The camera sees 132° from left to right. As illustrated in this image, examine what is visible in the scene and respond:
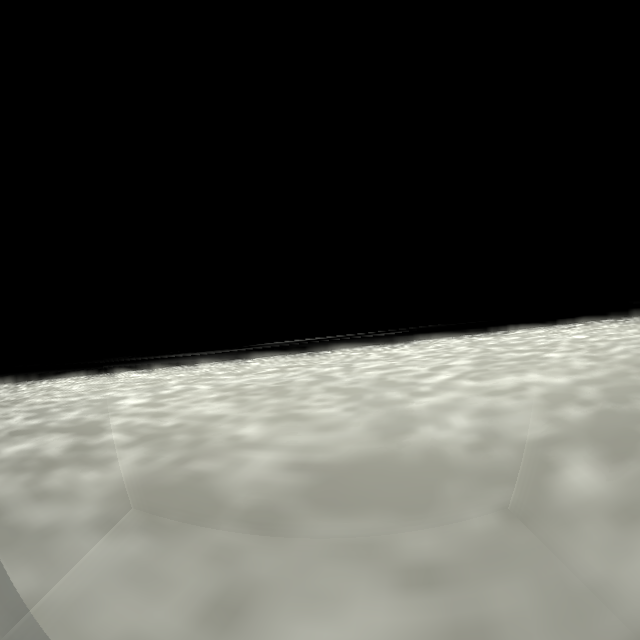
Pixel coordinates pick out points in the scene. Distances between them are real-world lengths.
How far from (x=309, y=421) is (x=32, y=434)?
385 mm

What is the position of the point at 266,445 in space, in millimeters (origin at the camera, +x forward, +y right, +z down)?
(240, -50, 118)

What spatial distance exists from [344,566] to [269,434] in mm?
197

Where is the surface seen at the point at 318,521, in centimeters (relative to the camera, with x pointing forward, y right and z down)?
(12.2, -0.1, 10.7)

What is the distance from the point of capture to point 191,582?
0.232 feet

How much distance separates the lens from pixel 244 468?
0.192 meters

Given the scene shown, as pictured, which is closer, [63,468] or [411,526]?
[411,526]

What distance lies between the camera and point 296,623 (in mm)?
55

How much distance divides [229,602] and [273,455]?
15.4 centimetres

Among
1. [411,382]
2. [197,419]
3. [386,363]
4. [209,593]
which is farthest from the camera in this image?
[386,363]

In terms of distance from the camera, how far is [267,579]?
0.257 ft

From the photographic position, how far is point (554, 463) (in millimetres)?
115

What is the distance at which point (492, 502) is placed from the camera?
0.105 meters

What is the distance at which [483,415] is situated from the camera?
23.3cm

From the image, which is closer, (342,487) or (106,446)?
(342,487)

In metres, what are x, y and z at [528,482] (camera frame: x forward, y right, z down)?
(0.109, 0.121, 0.094)

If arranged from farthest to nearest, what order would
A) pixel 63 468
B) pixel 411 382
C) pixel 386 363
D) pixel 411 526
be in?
pixel 386 363 > pixel 411 382 > pixel 63 468 > pixel 411 526

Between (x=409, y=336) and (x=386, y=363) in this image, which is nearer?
(x=409, y=336)

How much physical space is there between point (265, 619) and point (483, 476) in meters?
0.143

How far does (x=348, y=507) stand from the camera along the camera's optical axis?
13.2cm

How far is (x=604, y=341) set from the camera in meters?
0.399

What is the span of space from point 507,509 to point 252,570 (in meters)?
0.126

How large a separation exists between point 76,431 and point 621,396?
634 mm
